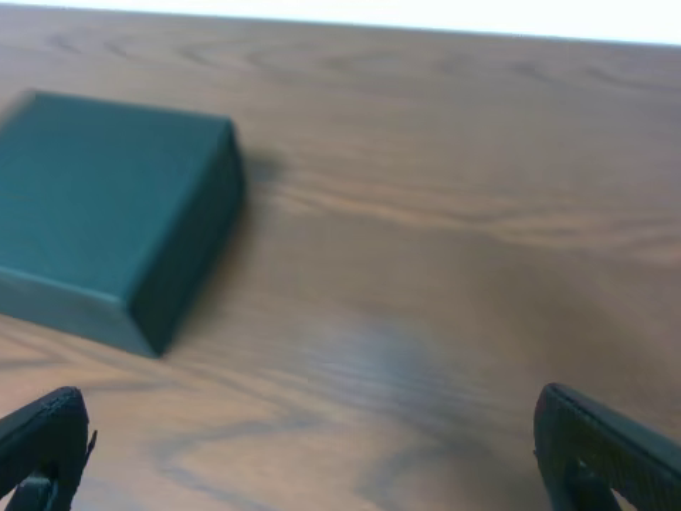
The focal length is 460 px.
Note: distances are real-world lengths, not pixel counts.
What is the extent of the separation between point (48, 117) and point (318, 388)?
315 millimetres

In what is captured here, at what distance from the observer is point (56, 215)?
302mm

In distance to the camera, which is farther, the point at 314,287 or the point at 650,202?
the point at 650,202

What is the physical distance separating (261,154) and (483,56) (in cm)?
30.8

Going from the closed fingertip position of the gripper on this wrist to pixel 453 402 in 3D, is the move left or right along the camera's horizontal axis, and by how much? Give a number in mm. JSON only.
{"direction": "right", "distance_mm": 83}

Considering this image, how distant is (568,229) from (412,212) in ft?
0.431

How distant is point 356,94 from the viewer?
52.4 cm

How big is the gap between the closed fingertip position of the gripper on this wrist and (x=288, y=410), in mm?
226

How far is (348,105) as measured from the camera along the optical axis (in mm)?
511

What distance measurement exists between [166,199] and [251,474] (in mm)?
189

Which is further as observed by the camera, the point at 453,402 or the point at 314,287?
the point at 314,287

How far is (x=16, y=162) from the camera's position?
334 millimetres

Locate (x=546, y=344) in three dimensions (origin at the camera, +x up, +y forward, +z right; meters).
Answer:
(-0.063, 0.341, 0.147)

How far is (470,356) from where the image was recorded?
33.4 cm

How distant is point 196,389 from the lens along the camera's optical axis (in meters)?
0.315

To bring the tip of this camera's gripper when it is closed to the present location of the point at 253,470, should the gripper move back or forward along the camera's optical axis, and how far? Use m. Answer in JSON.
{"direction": "forward", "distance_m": 0.190}

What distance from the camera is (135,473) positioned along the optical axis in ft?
0.922

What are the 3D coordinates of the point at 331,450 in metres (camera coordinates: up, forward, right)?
(-0.124, 0.293, -0.006)

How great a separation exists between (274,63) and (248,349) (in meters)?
0.384

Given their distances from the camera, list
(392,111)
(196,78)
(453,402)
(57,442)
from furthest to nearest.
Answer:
(196,78) → (392,111) → (453,402) → (57,442)

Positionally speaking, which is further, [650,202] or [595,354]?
[650,202]

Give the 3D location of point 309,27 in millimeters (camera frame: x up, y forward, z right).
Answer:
(307, 616, -42)

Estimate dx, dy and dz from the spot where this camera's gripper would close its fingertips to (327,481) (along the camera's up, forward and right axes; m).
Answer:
(-0.104, 0.187, -0.001)

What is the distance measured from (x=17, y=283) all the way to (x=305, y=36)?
1.553 feet

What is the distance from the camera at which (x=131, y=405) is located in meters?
0.307

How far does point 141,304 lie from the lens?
0.936 feet

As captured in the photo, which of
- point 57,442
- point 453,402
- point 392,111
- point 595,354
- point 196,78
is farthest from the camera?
point 196,78
